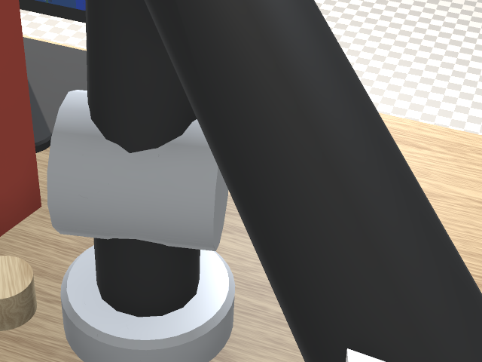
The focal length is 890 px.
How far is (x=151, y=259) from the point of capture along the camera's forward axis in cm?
51.0

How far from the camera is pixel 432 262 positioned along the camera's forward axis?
0.285 m

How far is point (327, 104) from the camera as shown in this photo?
31.5 centimetres

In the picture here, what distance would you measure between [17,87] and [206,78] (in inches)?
11.90

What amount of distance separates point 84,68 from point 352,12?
194.9cm

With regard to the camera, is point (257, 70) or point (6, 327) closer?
point (257, 70)

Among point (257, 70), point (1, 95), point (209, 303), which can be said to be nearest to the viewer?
point (257, 70)

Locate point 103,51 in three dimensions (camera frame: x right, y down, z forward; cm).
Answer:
(-6.9, -6.5, 45.2)

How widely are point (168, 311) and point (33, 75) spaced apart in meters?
0.356

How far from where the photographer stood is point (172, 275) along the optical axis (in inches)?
20.61

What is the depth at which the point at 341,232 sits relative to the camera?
0.290 metres

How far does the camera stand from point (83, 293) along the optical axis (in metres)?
0.550

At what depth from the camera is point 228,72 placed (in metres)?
0.330

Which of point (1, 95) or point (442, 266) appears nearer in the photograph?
point (442, 266)

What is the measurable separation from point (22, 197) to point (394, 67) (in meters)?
1.874

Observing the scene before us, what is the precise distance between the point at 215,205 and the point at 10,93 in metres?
0.203

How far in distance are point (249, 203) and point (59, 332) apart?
294mm

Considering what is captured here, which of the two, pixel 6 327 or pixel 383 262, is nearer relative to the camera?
pixel 383 262

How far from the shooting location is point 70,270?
567 mm

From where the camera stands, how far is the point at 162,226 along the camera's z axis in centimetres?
48.2

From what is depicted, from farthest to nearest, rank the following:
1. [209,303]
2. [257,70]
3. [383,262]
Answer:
[209,303], [257,70], [383,262]

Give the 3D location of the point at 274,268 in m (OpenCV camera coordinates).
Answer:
(0.012, 0.030, 0.307)

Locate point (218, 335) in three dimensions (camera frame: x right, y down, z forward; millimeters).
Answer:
(-14, 94, 547)
